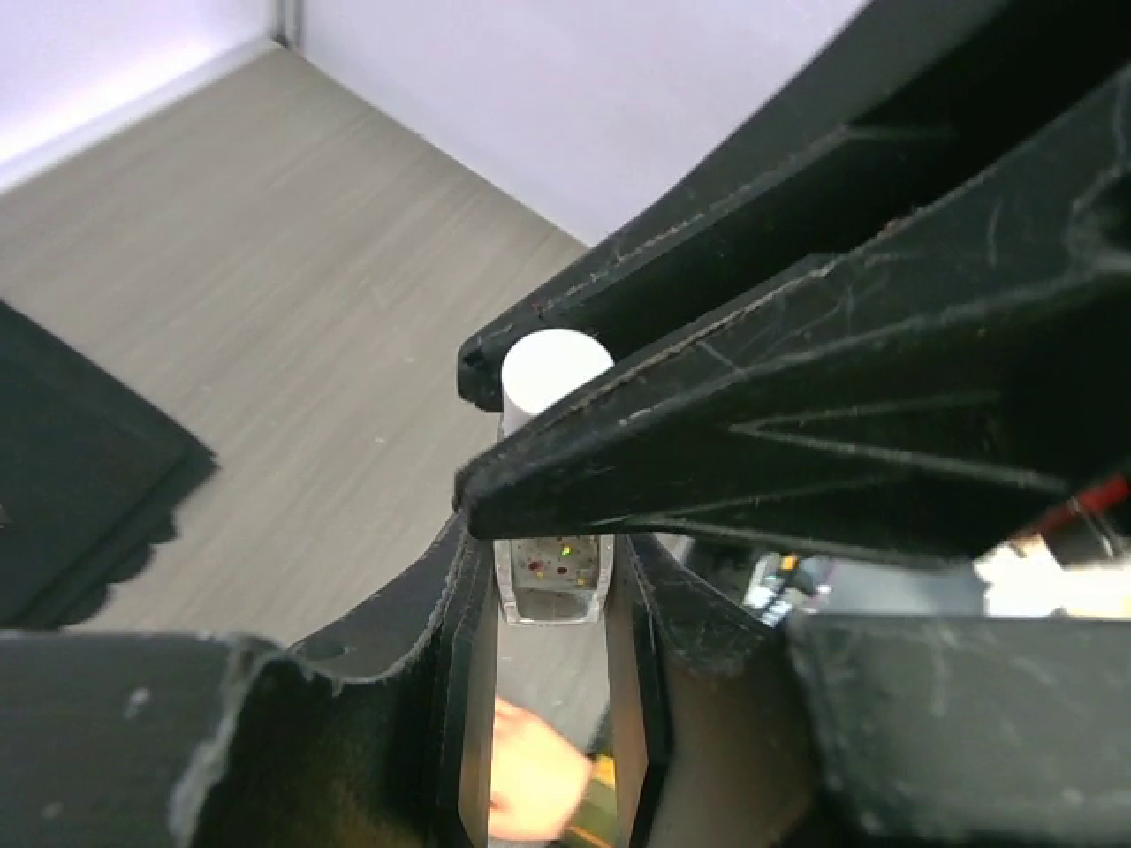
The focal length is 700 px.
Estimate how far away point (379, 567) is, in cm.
56.7
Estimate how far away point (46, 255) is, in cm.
59.8
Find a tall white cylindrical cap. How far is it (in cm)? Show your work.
Position in the image: (548, 363)
Edges: (503, 394), (590, 337)
Span in pixels = √((590 - 503)² + (394 - 337)²) = 104 px
True span ≈ 1.5 cm
Distance from the camera = focal length · true span / span in pixels = 700 · 1.5 / 104 = 10.1 cm
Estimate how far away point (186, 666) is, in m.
0.032
